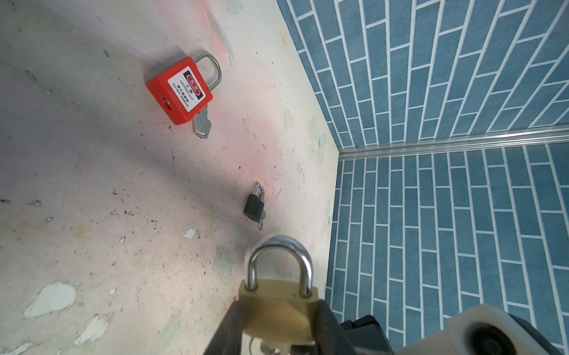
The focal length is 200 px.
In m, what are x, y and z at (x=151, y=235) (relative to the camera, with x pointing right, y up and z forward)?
(-0.111, -0.034, 0.176)

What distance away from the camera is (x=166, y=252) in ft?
0.617

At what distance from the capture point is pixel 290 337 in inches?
3.36

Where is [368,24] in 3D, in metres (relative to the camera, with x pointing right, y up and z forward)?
(0.181, 0.312, 0.392)

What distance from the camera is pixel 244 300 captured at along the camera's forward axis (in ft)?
0.277

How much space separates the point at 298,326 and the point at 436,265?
66.9 centimetres

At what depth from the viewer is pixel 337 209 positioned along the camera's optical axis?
2.484ft

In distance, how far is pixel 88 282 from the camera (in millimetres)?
140

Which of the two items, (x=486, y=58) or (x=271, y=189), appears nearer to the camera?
(x=271, y=189)

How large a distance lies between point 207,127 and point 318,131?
1.272 feet

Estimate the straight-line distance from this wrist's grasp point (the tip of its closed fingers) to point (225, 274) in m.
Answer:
0.178

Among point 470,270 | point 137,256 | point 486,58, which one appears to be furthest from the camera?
point 470,270

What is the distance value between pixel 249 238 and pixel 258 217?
1.23 inches

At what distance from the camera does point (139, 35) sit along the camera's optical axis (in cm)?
16.8

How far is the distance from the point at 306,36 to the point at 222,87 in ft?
0.998

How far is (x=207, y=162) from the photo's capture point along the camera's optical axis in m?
0.227

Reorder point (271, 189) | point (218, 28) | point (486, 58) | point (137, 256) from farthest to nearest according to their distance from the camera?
point (486, 58) → point (271, 189) → point (218, 28) → point (137, 256)

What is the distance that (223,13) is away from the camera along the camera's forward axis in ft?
0.817

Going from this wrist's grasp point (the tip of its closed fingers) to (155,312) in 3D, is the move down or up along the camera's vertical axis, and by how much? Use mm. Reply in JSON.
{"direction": "down", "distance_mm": 48}

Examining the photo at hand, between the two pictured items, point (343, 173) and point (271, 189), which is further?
point (343, 173)

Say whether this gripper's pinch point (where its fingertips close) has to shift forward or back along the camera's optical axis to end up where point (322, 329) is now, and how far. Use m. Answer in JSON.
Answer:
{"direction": "back", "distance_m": 0.019}

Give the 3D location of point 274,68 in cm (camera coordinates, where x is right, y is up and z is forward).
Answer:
(-0.4, 20.8, 35.3)

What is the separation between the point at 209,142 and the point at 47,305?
0.172 meters

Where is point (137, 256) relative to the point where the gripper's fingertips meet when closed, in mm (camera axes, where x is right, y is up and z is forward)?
(-116, 3, 72)

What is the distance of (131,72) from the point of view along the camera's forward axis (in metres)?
0.162

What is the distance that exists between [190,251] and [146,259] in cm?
4.3
